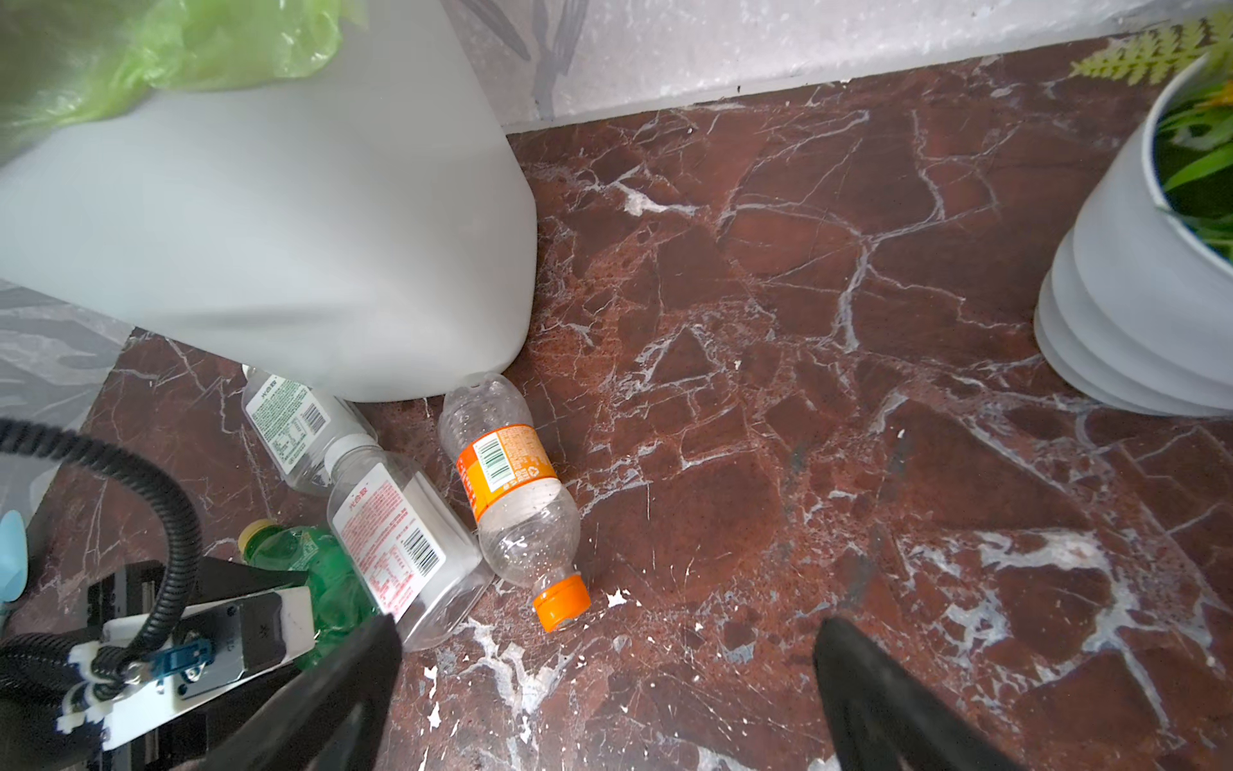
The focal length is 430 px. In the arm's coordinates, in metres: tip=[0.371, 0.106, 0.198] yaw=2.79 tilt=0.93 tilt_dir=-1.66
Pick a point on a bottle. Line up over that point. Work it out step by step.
Bottle: at (524, 507)
Where the gripper would land: (698, 609)
Error right in the image: about -0.089 m
Error up in the image: about 0.051 m
Image right, in the arm's axes = (cos(yaw), sin(yaw)) = (cos(2.79), sin(2.79)) = (-0.939, 0.344)
Image up, in the arm's axes = (-sin(yaw), cos(yaw)) = (-0.344, -0.939)
Move = error right * image right + error up * image up = -0.089 * (-0.939, 0.344) + 0.051 * (-0.344, -0.939) = (0.066, -0.079) m
Target = tip + move = (0.371, 0.106) + (0.066, -0.079) = (0.437, 0.027) m
Length of the move = sqrt(0.066^2 + (-0.079)^2) = 0.103 m
Lined up before the move (within 0.02 m)? 0.103 >= 0.02, so no
